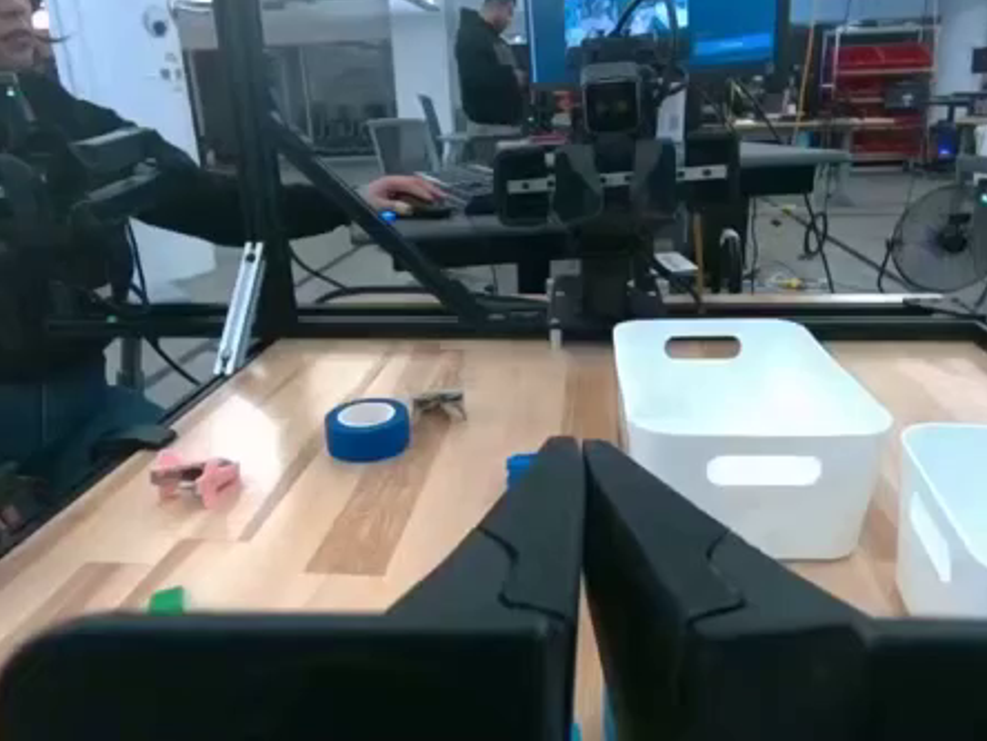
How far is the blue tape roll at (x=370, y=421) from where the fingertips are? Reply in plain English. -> Looks like 44.3 cm.
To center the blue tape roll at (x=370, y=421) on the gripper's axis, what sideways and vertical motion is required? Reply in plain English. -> The gripper should go 11.7 cm left and 18.3 cm down.
